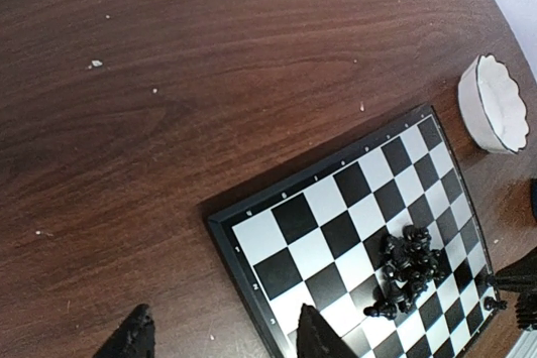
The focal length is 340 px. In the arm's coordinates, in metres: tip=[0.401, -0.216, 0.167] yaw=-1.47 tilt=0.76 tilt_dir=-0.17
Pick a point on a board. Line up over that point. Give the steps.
Board: at (300, 242)
Spot straight below the gripper: (174, 278)
Offset right in the picture ≈ 0.093 m
Offset up in the picture ≈ 0.028 m
Picture right, in the arm's axes = (cos(yaw), sin(yaw)) = (cos(-1.47), sin(-1.47)) = (0.101, -0.995)
Picture up, in the arm's axes = (-sin(yaw), cos(yaw)) = (0.995, 0.101)
Move = offset right * picture right + offset up * picture up = 0.093 * (0.101, -0.995) + 0.028 * (0.995, 0.101) = (0.037, -0.090) m
Goal = tip + move = (0.401, -0.216) + (0.037, -0.090) = (0.438, -0.306) m
Length of the move = sqrt(0.037^2 + (-0.090)^2) = 0.097 m
Lined up before the move (within 0.02 m)? 0.097 >= 0.02, so no
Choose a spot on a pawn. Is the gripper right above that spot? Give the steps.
Pawn: at (491, 303)
Spot straight below the gripper: (174, 278)
Offset right in the picture ≈ 0.356 m
Offset up in the picture ≈ -0.065 m
Picture right, in the arm's axes = (cos(yaw), sin(yaw)) = (cos(-1.47), sin(-1.47)) = (0.101, -0.995)
Picture up, in the arm's axes = (-sin(yaw), cos(yaw)) = (0.995, 0.101)
Move = offset right * picture right + offset up * picture up = 0.356 * (0.101, -0.995) + (-0.065) * (0.995, 0.101) = (-0.029, -0.361) m
Goal = tip + move = (0.401, -0.216) + (-0.029, -0.361) = (0.372, -0.577) m
Length of the move = sqrt((-0.029)^2 + (-0.361)^2) = 0.362 m
Lined up (within 0.02 m)? 0.362 >= 0.02, so no
